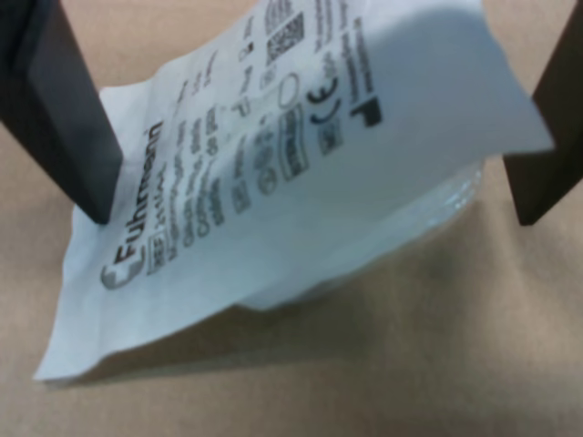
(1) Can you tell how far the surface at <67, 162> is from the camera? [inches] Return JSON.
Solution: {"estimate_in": 3.9}
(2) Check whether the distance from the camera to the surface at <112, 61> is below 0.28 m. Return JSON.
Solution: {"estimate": true}
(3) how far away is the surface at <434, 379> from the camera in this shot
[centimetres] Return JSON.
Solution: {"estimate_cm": 11.0}
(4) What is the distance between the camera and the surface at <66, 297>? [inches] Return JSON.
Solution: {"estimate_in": 4.5}
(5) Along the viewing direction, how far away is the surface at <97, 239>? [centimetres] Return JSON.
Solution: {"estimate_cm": 12.0}
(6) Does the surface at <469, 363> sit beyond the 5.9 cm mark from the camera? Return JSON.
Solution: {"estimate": true}
